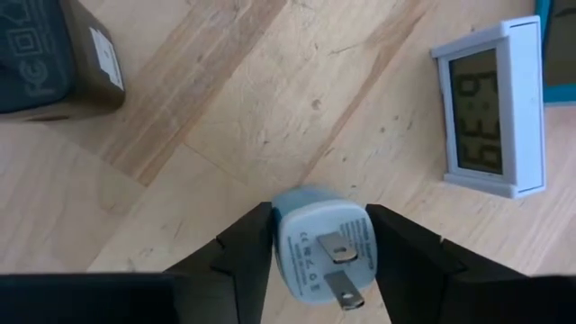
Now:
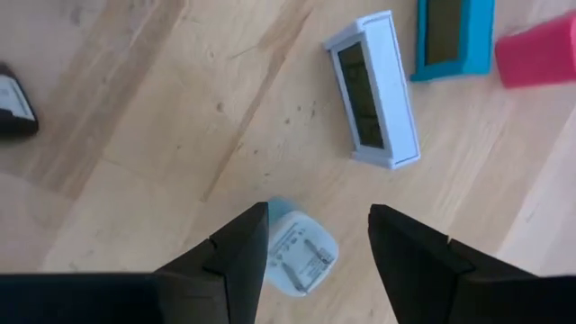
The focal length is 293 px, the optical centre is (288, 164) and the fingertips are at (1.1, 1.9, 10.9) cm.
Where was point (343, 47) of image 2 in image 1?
[461, 55]
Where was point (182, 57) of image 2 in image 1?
[285, 43]
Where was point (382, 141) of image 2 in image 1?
[500, 165]
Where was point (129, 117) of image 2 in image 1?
[219, 101]
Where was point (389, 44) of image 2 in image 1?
[532, 54]
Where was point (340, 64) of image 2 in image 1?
[450, 75]
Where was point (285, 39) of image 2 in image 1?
[393, 39]
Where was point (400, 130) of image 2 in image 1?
[526, 154]
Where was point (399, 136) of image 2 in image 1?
[526, 161]
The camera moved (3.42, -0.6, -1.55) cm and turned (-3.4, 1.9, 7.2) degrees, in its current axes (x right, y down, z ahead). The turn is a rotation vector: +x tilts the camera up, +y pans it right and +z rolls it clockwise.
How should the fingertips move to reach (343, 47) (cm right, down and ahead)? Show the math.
In image 1: (461, 55)
Lens distortion: small
With the camera's turn undone = (461, 55) rotated by (3.4, -1.9, -7.2) degrees = (436, 16)
Parallax in x = 436 - 343 = 93 px
Pixels from centre = 436 - 288 = 148 px
Depth = (focal length * move right - pixels from centre * move ahead) / parallax = (293 * 3.42 - 148 * (-1.55)) / 93 = (1002.06 - (-229.4)) / 93 = 1231.46 / 93 = 13.2 cm
Right of the camera = (x - centre x) * depth / focal length = (343 - 288) * 13.2 / 293 = 2.5 cm
Down from the camera = (y - centre y) * depth / focal length = (47 - 164) * 13.2 / 293 = -5.3 cm
From the fingertips = (right, down, depth) - fingertips = (2.5, -5.3, 13.2) - (1.1, 1.9, 10.9) = (1.4, -7.2, 2.3) cm
Between the fingers? no
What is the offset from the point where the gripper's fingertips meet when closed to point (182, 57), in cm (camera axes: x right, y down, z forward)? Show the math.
In image 1: (285, 43)
Lens distortion: small
With the camera's turn undone = (285, 43) rotated by (3.4, -1.9, -7.2) degrees = (258, 24)
Parallax in x = 258 - 182 = 76 px
Pixels from centre = 258 - 288 = -30 px
Depth = (focal length * move right - pixels from centre * move ahead) / parallax = (293 * 3.42 - (-30) * (-1.55)) / 76 = (1002.06 - 46.5) / 76 = 955.56 / 76 = 12.6 cm
Right of the camera = (x - centre x) * depth / focal length = (182 - 288) * 12.6 / 293 = -4.6 cm
Down from the camera = (y - centre y) * depth / focal length = (57 - 164) * 12.6 / 293 = -4.6 cm
From the fingertips = (right, down, depth) - fingertips = (-4.6, -4.6, 12.6) - (1.1, 1.9, 10.9) = (-5.7, -6.5, 1.7) cm
Between the fingers? no
